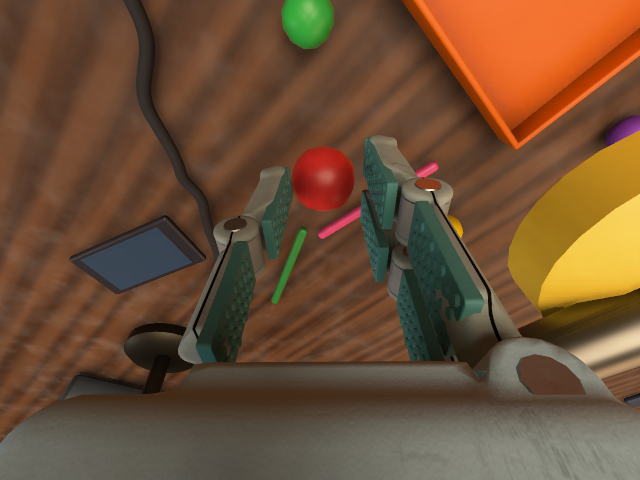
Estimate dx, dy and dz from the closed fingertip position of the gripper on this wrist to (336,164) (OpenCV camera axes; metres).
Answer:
(0.005, -0.019, 0.013)

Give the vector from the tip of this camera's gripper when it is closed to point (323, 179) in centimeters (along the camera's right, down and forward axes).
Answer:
(-0.1, -1.2, 1.2)

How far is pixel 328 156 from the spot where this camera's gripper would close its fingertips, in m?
0.027

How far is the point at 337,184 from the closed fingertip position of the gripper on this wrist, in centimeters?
1.8

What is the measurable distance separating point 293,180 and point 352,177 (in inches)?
1.20

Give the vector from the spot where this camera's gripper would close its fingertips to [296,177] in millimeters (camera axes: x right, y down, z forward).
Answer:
(-15, -14, 19)

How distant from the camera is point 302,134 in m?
0.257

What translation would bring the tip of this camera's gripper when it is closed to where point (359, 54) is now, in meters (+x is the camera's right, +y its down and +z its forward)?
(0.027, -0.123, 0.092)

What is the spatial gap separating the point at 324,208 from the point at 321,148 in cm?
3.0

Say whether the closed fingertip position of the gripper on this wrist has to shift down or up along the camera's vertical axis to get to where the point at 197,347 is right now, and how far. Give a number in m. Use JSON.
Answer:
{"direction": "down", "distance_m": 0.040}

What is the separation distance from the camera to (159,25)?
20.2 centimetres

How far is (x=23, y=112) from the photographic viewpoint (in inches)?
9.07

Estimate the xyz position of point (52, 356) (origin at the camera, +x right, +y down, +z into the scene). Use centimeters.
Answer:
(-40.7, 17.7, 44.4)

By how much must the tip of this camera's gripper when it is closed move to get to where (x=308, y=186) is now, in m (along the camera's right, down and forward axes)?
(-0.009, -0.009, 0.014)

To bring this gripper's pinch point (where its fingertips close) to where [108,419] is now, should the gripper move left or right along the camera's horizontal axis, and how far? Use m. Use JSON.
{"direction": "left", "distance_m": 0.028}

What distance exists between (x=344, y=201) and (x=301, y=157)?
0.104 ft

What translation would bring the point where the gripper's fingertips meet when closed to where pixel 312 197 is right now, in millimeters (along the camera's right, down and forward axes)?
(-7, -4, 18)

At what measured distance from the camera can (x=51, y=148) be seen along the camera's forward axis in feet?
0.818

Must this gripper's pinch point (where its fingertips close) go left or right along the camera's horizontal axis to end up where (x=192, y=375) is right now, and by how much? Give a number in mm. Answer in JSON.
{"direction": "left", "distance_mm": 22}

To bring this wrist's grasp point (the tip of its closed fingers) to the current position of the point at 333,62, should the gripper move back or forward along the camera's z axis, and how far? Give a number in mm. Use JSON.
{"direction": "forward", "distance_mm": 94}
